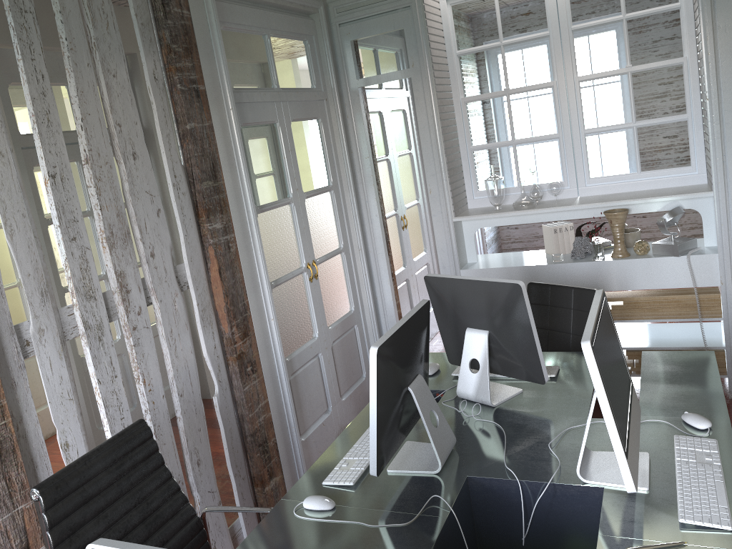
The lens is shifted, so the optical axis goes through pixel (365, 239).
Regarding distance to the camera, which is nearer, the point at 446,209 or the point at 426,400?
the point at 426,400

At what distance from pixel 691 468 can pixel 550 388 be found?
2.35 feet

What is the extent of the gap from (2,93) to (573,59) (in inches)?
133

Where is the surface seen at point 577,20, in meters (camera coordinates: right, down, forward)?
(1.29, -1.34, 3.88)

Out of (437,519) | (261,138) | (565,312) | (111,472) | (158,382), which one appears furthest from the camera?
(261,138)

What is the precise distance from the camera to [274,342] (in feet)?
10.7

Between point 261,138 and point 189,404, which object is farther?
point 261,138

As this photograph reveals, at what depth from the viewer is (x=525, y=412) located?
90.9 inches

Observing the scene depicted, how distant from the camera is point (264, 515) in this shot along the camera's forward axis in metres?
3.12

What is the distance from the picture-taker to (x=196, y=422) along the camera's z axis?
277cm

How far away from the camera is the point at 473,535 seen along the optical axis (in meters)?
1.97

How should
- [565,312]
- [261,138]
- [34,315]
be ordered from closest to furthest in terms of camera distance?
1. [34,315]
2. [565,312]
3. [261,138]

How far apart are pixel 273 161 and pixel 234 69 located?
0.54m

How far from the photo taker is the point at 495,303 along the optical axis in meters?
2.33

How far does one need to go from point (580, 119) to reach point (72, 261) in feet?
10.0

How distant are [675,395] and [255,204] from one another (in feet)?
7.00

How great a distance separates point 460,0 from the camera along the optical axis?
4.13 meters

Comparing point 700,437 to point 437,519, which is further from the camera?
point 700,437

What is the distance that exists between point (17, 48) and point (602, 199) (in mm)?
3131

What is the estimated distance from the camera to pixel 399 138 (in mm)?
5262

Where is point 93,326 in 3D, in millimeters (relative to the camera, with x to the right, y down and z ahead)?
(-1000, 320, 2321)

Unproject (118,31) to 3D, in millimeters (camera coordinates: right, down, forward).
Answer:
(-997, -835, 2548)

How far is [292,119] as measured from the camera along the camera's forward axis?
3.72 m
